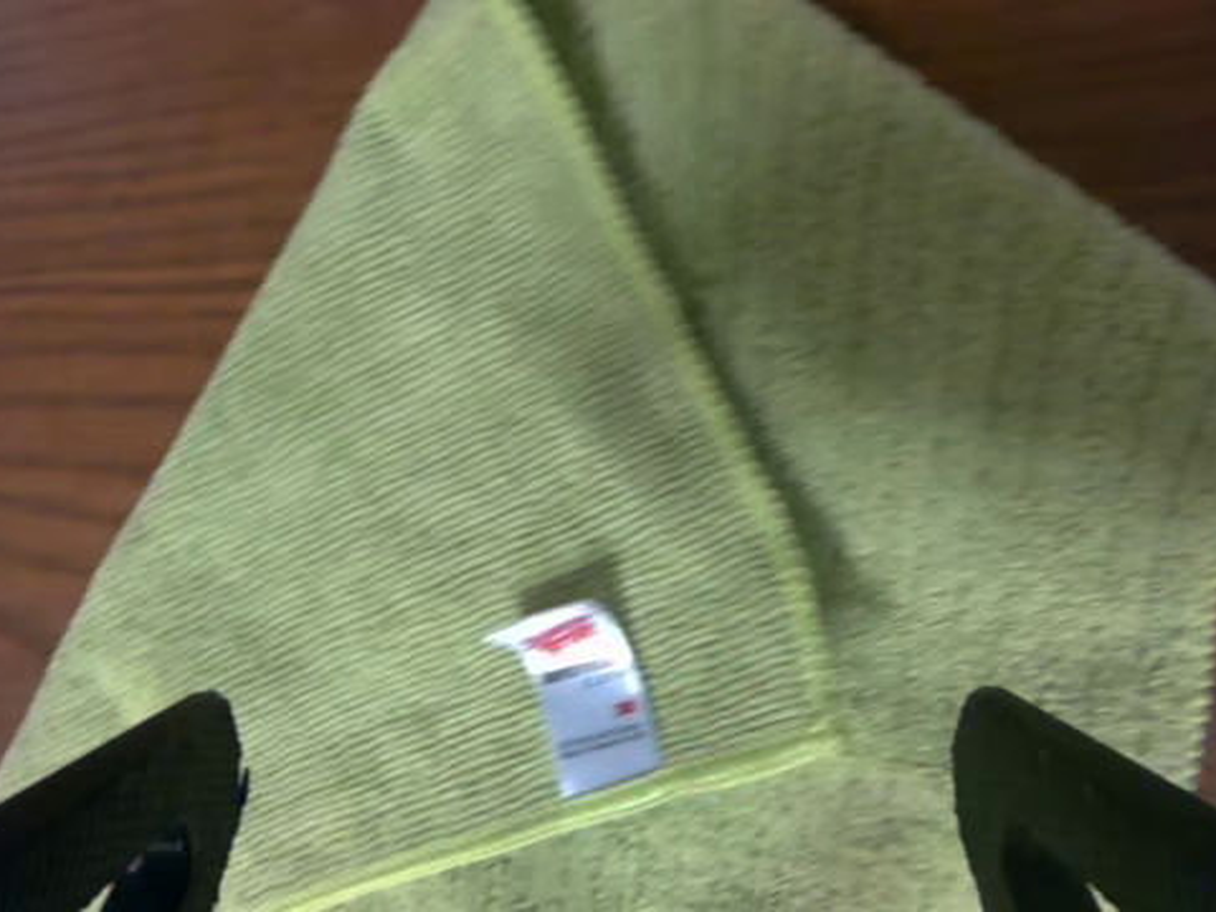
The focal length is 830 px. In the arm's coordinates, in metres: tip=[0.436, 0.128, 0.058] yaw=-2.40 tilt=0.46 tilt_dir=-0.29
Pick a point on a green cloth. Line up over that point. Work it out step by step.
Green cloth: pixel (703, 353)
Going straight down, the gripper lands at: (673, 616)
Offset right in the picture: about 0.006 m
Offset up in the picture: about 0.052 m
Picture right, in the arm's axes = (cos(yaw), sin(yaw)) = (cos(-2.40), sin(-2.40)) = (-0.737, -0.675)
Picture up, in the arm's axes = (-sin(yaw), cos(yaw)) = (0.675, -0.737)
Move = offset right * picture right + offset up * picture up = 0.006 * (-0.737, -0.675) + 0.052 * (0.675, -0.737) = (0.031, -0.042) m
New position = tip + move = (0.436, 0.128) + (0.031, -0.042) = (0.467, 0.086) m
Length of the move = sqrt(0.031^2 + (-0.042)^2) = 0.052 m
Lined up already (within 0.02 m)? 0.052 >= 0.02, so no
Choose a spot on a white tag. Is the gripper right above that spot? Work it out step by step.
White tag: pixel (568, 642)
Going straight down, the gripper lands at: (673, 616)
Offset right in the picture: about -0.021 m
Offset up in the picture: about -0.007 m
Picture right, in the arm's axes = (cos(yaw), sin(yaw)) = (cos(-2.40), sin(-2.40)) = (-0.737, -0.675)
Picture up, in the arm's axes = (-sin(yaw), cos(yaw)) = (0.675, -0.737)
Move = offset right * picture right + offset up * picture up = -0.021 * (-0.737, -0.675) + (-0.007) * (0.675, -0.737) = (0.011, 0.019) m
New position = tip + move = (0.436, 0.128) + (0.011, 0.019) = (0.447, 0.147) m
Length of the move = sqrt(0.011^2 + 0.019^2) = 0.022 m
Lined up (within 0.02 m)? 0.022 >= 0.02, so no
